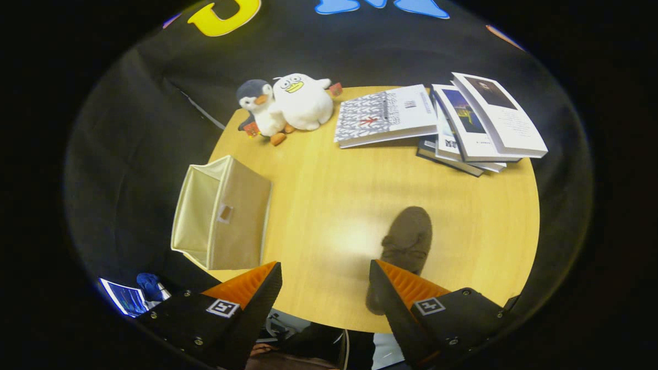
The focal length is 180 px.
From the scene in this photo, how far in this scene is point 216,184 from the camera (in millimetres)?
487

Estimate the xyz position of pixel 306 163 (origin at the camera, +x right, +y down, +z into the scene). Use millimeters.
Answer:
(-59, -65, 475)

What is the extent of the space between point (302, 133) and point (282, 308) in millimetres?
564

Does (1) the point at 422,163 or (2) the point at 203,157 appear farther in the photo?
(2) the point at 203,157

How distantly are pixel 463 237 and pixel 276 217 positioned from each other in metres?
0.45

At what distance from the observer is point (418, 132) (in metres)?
0.33

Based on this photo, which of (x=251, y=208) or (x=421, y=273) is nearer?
(x=421, y=273)

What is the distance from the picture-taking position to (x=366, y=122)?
39.7 cm

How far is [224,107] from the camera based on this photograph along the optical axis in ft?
2.59

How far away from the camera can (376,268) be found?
133mm

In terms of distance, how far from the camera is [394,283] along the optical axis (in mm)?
99

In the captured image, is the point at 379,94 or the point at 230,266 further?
the point at 379,94

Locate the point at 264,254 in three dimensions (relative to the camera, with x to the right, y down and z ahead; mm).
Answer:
(-167, 202, 412)

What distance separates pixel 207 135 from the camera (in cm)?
91.2

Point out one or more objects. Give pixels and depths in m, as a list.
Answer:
- beige fabric storage box [222, 213]: 0.313 m
- round wooden table [464, 241]: 0.282 m
- white duck [302, 101]: 0.423 m
- penguin [259, 107]: 0.424 m

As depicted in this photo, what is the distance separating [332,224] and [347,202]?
6.6 cm

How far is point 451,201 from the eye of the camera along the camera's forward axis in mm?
324

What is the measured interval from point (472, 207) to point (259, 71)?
0.81m
